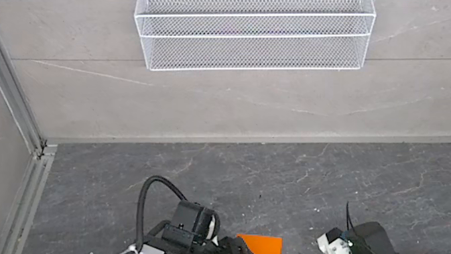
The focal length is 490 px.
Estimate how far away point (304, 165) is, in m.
1.191
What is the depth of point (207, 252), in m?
0.821
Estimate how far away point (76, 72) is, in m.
1.109
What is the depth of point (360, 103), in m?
1.192
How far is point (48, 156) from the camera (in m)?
1.244
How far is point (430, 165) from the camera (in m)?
1.196
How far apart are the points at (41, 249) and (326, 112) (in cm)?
72.9
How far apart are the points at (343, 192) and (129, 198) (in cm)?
49.5
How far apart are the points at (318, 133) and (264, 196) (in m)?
0.262
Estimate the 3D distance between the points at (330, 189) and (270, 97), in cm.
26.3
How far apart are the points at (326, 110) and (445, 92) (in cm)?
28.6
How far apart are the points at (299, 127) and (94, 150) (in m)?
0.519
